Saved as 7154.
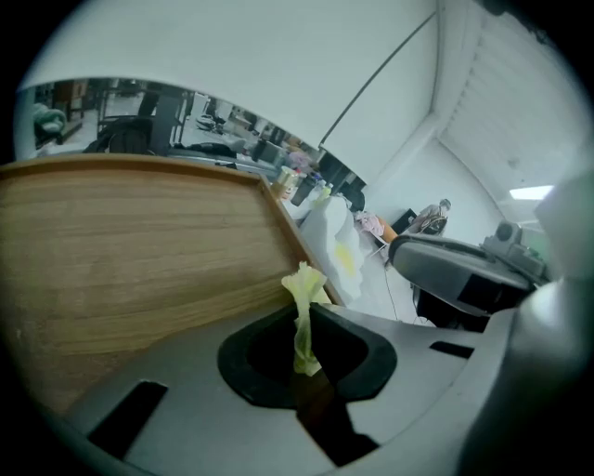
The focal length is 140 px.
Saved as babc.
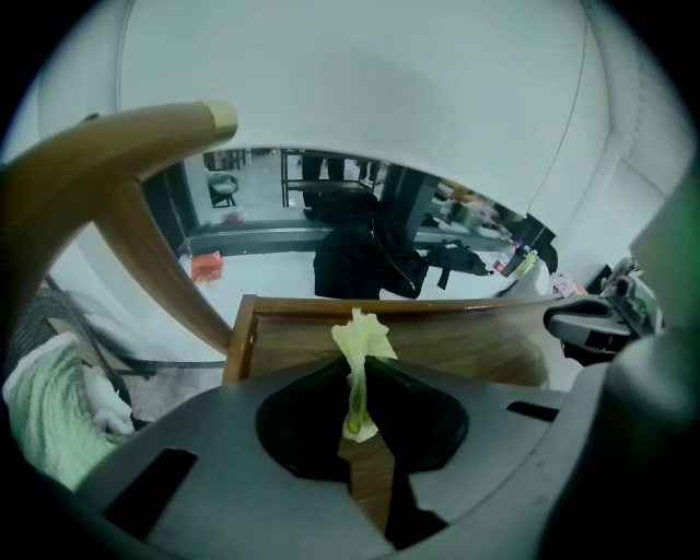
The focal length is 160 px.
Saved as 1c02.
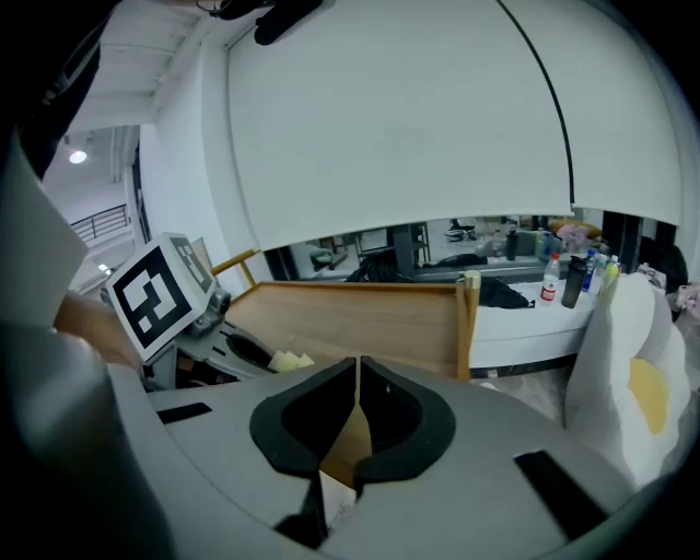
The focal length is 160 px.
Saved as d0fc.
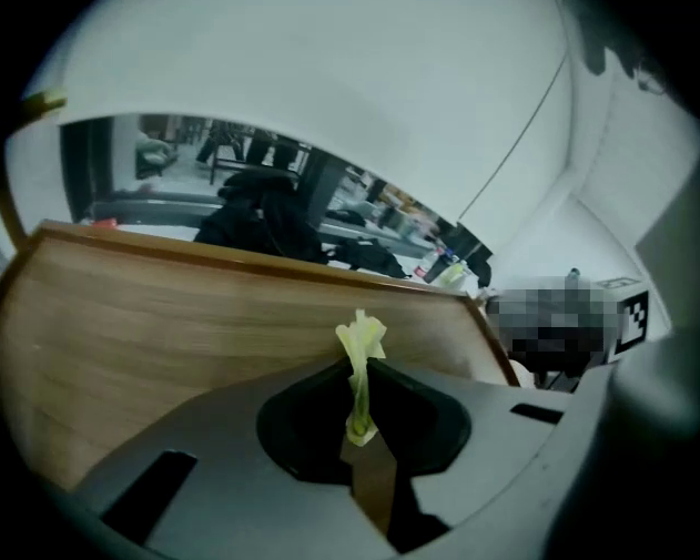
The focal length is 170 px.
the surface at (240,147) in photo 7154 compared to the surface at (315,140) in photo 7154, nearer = surface at (315,140) in photo 7154
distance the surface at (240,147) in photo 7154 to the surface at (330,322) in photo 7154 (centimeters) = 128
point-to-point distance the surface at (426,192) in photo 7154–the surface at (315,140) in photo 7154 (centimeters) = 281
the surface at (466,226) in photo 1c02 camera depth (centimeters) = 313
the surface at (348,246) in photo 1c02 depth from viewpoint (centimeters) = 437
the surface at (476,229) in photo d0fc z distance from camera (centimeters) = 110
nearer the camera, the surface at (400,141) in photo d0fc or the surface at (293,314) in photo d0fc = surface at (293,314) in photo d0fc
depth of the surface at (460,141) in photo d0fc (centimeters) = 48
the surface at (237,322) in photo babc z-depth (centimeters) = 10
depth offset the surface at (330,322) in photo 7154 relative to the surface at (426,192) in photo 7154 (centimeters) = -210
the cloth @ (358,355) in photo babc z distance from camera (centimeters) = 9
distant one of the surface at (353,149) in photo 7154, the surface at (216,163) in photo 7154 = surface at (353,149) in photo 7154
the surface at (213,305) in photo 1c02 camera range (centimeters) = 13
